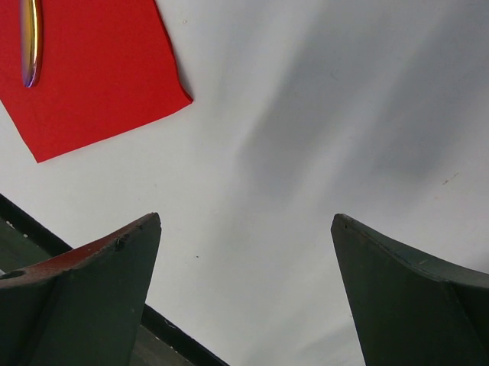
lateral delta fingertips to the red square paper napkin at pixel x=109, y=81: 10.1cm to the left
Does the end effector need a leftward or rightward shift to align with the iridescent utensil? left
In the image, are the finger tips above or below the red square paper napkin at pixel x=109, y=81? below
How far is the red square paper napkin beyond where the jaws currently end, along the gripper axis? 11.6cm
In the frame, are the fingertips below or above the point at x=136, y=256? above
